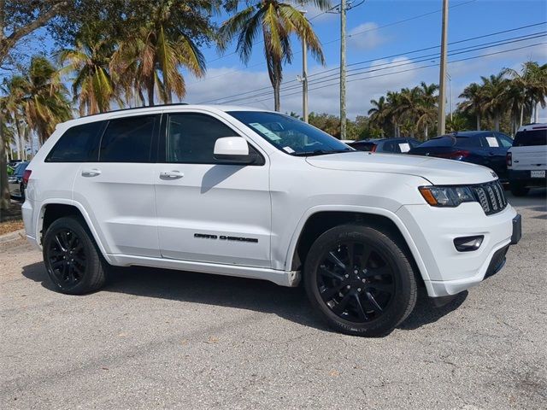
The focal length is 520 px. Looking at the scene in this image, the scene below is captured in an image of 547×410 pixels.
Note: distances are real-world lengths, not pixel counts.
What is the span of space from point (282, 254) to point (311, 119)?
75.5m

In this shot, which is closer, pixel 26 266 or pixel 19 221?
pixel 26 266

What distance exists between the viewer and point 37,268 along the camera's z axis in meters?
6.97

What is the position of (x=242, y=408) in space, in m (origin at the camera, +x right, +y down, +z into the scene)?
(-0.18, 1.19, 3.05)

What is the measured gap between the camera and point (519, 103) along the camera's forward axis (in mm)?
52062

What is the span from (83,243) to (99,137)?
110 cm

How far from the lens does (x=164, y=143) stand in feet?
16.1

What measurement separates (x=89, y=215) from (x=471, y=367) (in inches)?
147

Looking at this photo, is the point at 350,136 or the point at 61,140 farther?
the point at 350,136

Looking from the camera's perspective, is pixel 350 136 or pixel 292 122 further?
pixel 350 136

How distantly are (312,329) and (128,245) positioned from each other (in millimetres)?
1984

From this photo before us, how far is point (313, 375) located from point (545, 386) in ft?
4.59

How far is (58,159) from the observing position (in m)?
5.65

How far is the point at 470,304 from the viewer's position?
4.62 metres

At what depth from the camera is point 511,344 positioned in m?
3.76

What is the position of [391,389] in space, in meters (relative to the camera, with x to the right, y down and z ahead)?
(0.72, 1.13, 3.20)

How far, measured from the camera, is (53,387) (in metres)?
3.44

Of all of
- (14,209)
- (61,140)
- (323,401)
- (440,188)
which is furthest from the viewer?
(14,209)

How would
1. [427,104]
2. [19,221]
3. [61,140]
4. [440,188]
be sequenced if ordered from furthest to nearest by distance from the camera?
1. [427,104]
2. [19,221]
3. [61,140]
4. [440,188]

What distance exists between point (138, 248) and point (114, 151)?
1023 millimetres

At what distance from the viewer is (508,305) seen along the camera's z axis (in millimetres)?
4562

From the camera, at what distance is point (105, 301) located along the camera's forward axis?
17.3ft

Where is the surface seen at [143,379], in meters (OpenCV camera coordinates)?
(-0.86, 1.15, 3.46)
